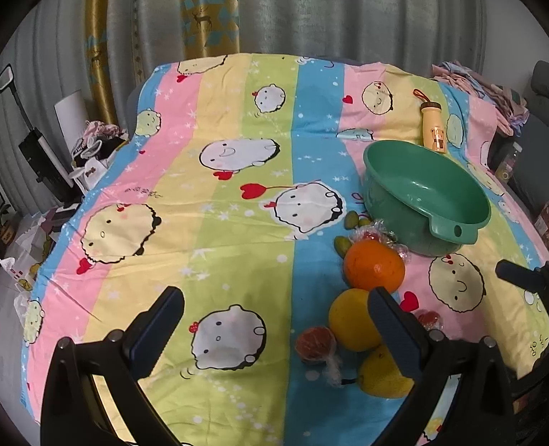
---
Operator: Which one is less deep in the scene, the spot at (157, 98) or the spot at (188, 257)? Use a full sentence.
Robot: The nearer to the camera, of the spot at (157, 98) and the spot at (188, 257), is the spot at (188, 257).
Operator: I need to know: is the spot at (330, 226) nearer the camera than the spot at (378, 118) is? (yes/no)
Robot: Yes
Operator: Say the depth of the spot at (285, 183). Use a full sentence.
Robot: The distance from the camera to the spot at (285, 183) is 352 millimetres.
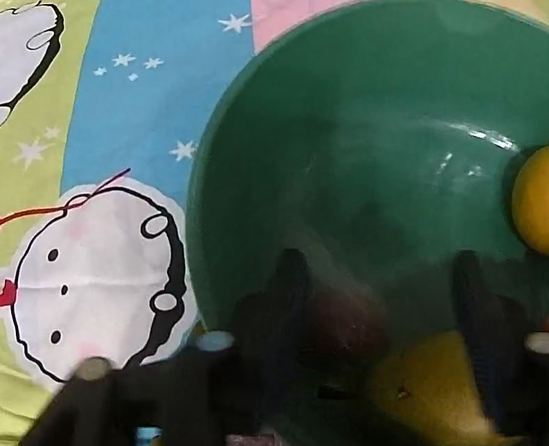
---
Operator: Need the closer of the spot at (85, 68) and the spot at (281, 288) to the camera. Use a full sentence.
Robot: Comparing the spot at (85, 68) and the spot at (281, 288), the smaller distance from the camera belongs to the spot at (281, 288).
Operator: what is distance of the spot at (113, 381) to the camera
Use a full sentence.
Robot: Measured from the camera, the spot at (113, 381) is 78 millimetres away.
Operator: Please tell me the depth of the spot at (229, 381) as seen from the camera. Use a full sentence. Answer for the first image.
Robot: The depth of the spot at (229, 381) is 150 millimetres.
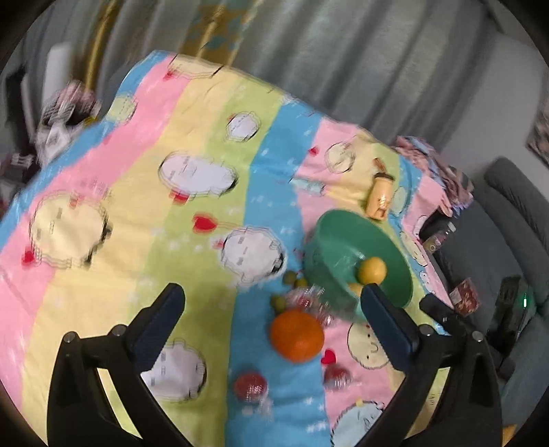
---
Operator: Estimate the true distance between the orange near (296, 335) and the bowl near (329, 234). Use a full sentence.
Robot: As the crow flies, the orange near (296, 335) to the bowl near (329, 234) is 224 millimetres.
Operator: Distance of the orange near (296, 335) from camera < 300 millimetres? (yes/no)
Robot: Yes
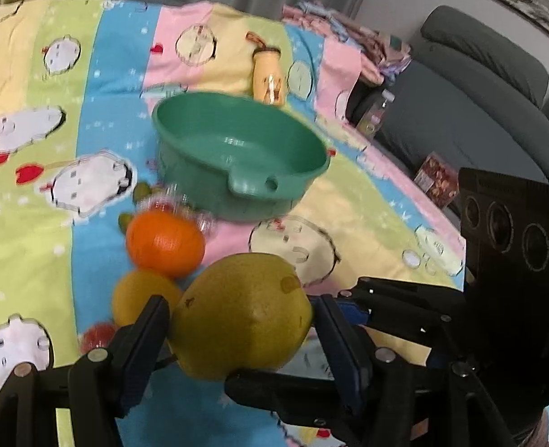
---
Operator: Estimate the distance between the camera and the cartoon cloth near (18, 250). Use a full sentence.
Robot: The cartoon cloth near (18, 250) sits 167 millimetres from the camera.
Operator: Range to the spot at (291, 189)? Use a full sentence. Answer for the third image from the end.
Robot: From the lens, the spot at (291, 189) is about 190 millimetres away.
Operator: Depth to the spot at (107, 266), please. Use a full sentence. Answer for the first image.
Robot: The spot at (107, 266) sits 235 millimetres from the camera.
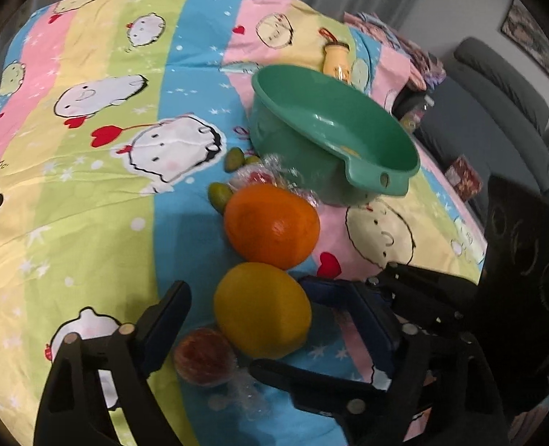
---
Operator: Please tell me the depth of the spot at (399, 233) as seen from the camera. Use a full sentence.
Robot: Judging by eye, the spot at (399, 233) is 231 millimetres from the camera.
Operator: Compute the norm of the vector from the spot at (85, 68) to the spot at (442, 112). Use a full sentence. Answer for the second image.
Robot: Going straight from the spot at (85, 68) to the spot at (442, 112) covers 227 millimetres.
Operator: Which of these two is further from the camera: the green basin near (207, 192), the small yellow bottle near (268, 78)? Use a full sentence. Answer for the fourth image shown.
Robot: Ranking the green basin near (207, 192) and the small yellow bottle near (268, 78) by depth, the farther comes out as the small yellow bottle.
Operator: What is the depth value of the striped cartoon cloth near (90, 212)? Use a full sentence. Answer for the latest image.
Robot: Relative to the camera, the striped cartoon cloth near (90, 212) sits at a depth of 132 millimetres.
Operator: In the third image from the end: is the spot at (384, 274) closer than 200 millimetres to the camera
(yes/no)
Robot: No
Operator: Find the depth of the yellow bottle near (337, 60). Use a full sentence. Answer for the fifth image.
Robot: The camera is separated from the yellow bottle near (337, 60) by 404 millimetres.
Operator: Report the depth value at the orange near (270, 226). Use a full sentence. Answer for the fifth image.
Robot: The estimated depth of the orange near (270, 226) from the camera is 126 millimetres.
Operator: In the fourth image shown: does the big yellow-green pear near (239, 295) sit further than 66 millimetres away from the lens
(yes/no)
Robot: Yes
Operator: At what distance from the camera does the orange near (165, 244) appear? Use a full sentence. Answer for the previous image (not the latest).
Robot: The distance between the lens and the orange near (165, 244) is 188 millimetres.
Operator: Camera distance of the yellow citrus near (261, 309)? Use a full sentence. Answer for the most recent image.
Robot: Along the camera's viewing axis, the yellow citrus near (261, 309) is 99 millimetres out.
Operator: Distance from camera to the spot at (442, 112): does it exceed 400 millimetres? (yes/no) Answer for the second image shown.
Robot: No
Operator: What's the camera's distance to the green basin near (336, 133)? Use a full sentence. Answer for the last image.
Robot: Seen from the camera, the green basin near (336, 133) lies at a depth of 306 millimetres.
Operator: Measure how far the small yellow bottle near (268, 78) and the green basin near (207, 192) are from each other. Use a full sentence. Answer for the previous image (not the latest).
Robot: The green basin near (207, 192) lies at a distance from the small yellow bottle near (268, 78) of about 411 millimetres.
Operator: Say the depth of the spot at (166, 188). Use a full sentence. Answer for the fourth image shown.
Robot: Measured from the camera, the spot at (166, 188) is 252 millimetres away.
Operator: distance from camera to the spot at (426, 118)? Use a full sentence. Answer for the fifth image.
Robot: The spot at (426, 118) is at a depth of 581 millimetres.
